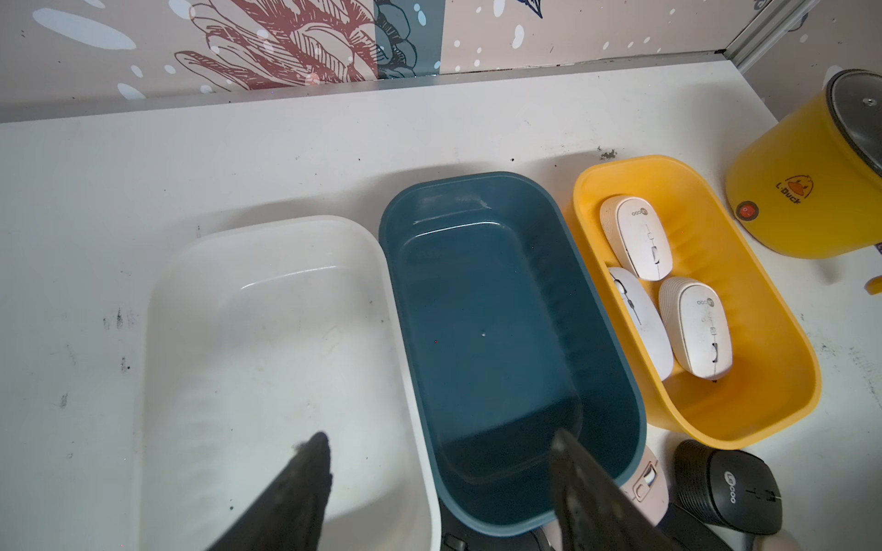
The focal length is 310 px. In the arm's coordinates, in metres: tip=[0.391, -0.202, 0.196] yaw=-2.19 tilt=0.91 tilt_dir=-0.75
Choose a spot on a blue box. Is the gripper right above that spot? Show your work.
Blue box: pixel (492, 334)
Where the gripper would land: (409, 432)
Offset right in the picture ≈ 0.080 m
Offset up in the picture ≈ 0.075 m
Picture right, in the arm's axes = (cos(yaw), sin(yaw)) = (cos(-2.19), sin(-2.19)) = (-0.580, -0.814)
Picture up, in the arm's axes = (-sin(yaw), cos(yaw)) = (0.814, -0.580)
Move = offset right × picture right + offset up × picture up = 0.080 × (-0.580, -0.814) + 0.075 × (0.814, -0.580) = (0.015, -0.109) m
New position = tip + move = (0.391, -0.202) + (0.015, -0.109) = (0.406, -0.311) m
Distance to move = √(0.015² + (-0.109)²) = 0.110 m
Lined up (within 0.02 m)? 0.110 ≥ 0.02, so no
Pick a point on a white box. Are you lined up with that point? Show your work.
White box: pixel (267, 334)
Where the gripper would land: (409, 432)
Offset right in the picture ≈ -0.120 m
Offset up in the picture ≈ 0.070 m
Picture right, in the arm's axes = (cos(yaw), sin(yaw)) = (cos(-2.19), sin(-2.19)) = (-0.580, -0.814)
Picture up, in the arm's axes = (-sin(yaw), cos(yaw)) = (0.814, -0.580)
Move = offset right × picture right + offset up × picture up = -0.120 × (-0.580, -0.814) + 0.070 × (0.814, -0.580) = (0.127, 0.057) m
New position = tip + move = (0.391, -0.202) + (0.127, 0.057) = (0.518, -0.145) m
Distance to move = √(0.127² + 0.057²) = 0.139 m
Lined up (within 0.02 m)? 0.139 ≥ 0.02, so no
